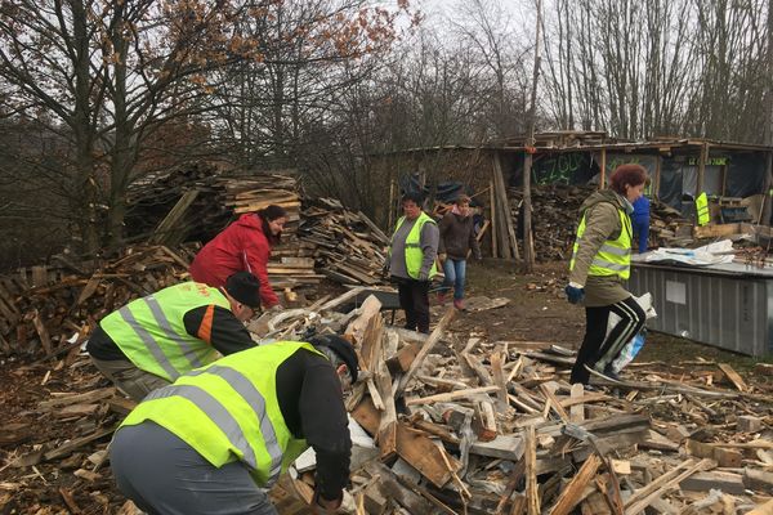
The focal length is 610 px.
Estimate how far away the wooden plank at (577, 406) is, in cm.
477.7
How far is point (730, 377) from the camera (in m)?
5.867
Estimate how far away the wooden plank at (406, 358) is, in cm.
471.1
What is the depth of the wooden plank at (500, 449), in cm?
367.2
